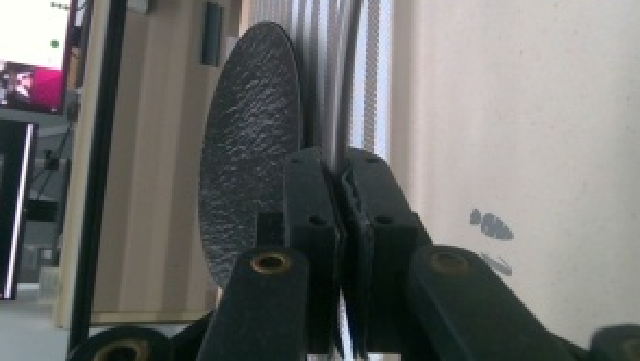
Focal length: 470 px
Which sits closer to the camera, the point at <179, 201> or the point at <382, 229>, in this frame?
The point at <382, 229>.
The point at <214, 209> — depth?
Around 0.415 meters.
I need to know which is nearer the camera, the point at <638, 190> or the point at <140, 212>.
The point at <638, 190>.
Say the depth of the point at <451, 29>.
Around 0.204 meters.
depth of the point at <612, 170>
Around 0.143 meters.
